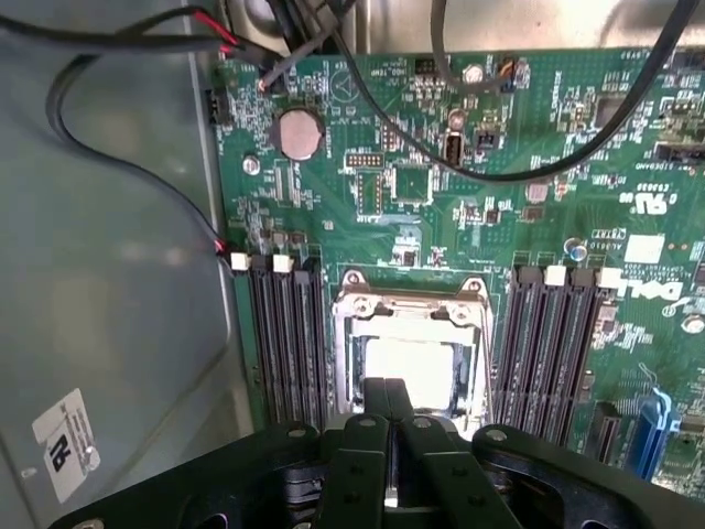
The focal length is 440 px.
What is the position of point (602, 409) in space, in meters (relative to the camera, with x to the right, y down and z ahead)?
(0.121, 0.067, 0.207)

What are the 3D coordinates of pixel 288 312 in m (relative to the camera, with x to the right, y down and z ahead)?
(-0.033, 0.022, 0.222)

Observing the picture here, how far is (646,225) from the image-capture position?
17.5 cm

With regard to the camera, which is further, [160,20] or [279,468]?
[160,20]

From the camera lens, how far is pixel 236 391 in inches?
9.64

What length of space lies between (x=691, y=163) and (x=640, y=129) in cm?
2.1

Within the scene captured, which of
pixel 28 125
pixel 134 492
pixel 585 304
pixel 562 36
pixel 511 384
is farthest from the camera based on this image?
pixel 511 384

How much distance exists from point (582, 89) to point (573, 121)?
1.2 cm

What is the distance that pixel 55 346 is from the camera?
122mm

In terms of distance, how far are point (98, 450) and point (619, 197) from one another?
213 mm

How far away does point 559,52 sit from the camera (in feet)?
0.52

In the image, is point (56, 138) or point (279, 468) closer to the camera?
point (279, 468)

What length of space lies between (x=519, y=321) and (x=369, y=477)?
14.0 centimetres

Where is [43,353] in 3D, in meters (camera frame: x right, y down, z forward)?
(-0.085, 0.023, 0.118)

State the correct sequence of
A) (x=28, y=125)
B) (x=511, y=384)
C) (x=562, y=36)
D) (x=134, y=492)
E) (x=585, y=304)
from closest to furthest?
(x=134, y=492)
(x=28, y=125)
(x=562, y=36)
(x=585, y=304)
(x=511, y=384)

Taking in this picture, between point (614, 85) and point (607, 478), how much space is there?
14.1 cm

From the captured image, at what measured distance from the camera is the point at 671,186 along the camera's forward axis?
168mm

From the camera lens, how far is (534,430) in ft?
0.72

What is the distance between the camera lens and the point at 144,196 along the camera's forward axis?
0.513ft

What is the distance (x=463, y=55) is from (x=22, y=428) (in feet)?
0.61

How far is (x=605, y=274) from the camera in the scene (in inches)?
6.60

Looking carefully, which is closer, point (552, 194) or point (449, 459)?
point (449, 459)

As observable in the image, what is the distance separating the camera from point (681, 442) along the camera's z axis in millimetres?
210
